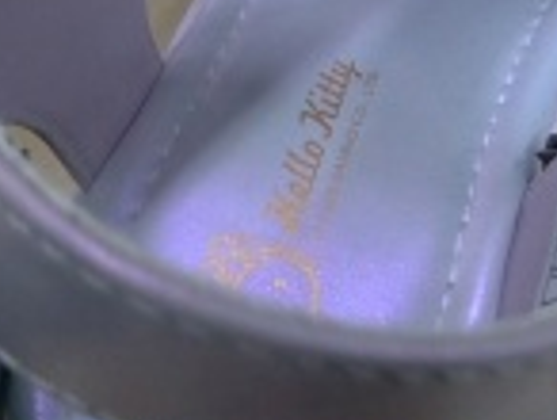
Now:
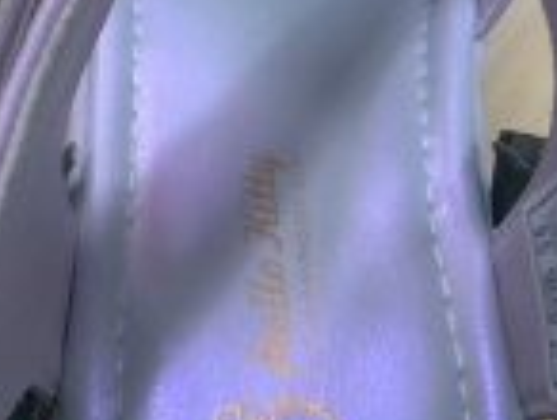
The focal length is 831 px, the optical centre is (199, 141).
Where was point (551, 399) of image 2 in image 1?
on the gripper
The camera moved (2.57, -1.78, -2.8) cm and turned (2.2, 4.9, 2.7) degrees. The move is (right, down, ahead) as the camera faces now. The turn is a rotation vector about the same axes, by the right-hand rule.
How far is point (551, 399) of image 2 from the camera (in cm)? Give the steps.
Match in image 1: it moves with the camera, so can't triangulate
Depth ≈ 7.8 cm
